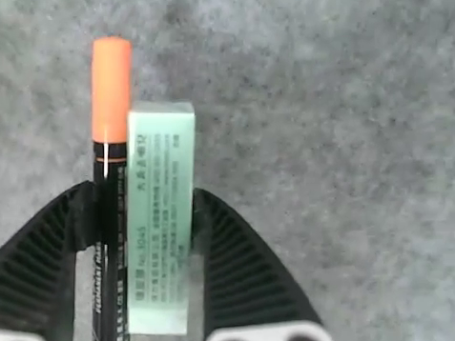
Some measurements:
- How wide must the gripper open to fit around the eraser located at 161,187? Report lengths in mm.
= 17
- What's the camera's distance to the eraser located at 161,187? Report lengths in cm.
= 11.4
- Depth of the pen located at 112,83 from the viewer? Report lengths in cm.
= 11.3
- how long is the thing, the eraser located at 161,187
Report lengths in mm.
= 66
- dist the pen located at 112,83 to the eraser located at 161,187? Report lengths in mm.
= 31
